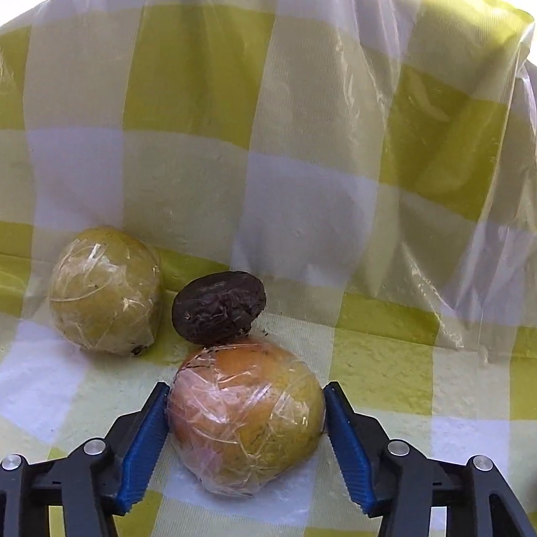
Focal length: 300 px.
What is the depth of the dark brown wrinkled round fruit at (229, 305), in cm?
12.2
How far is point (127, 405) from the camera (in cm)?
12.3
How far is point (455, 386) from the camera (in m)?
0.13
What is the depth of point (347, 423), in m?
0.09
